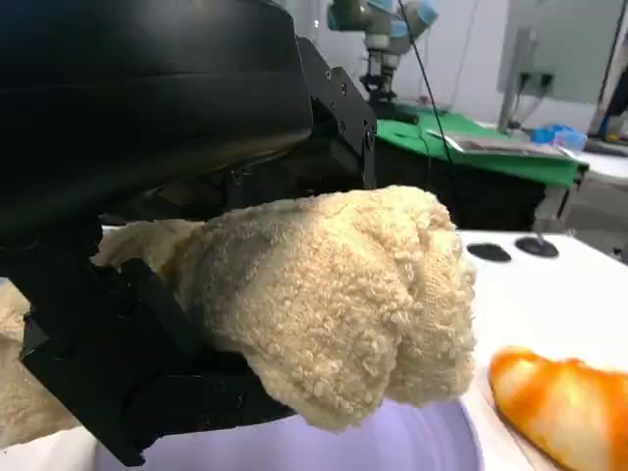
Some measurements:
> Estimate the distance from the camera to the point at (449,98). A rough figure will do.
2.05 m
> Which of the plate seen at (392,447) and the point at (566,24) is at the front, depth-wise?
The plate seen at (392,447)
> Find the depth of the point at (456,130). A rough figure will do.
1.06 m
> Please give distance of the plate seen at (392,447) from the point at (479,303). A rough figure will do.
0.22 m
